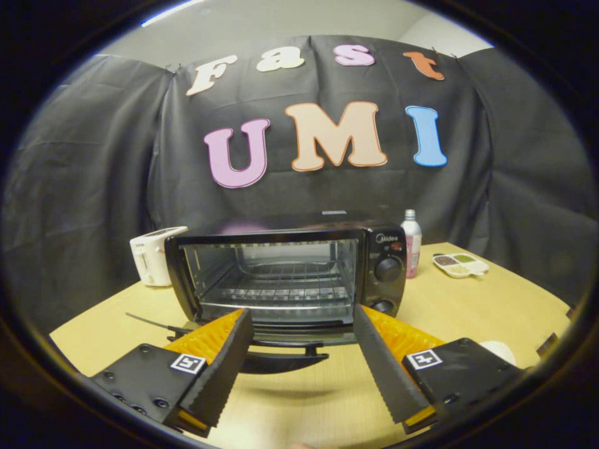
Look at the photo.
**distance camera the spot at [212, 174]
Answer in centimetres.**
77.5 cm

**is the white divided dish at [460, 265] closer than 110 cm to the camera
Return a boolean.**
True

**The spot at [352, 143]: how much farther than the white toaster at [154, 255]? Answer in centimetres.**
25.3 cm

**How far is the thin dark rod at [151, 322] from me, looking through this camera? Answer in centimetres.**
29.7 cm

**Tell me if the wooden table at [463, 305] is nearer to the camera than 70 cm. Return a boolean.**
True

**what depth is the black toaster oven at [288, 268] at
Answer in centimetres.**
46.7 cm

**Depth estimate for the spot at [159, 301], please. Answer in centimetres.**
38.6 cm

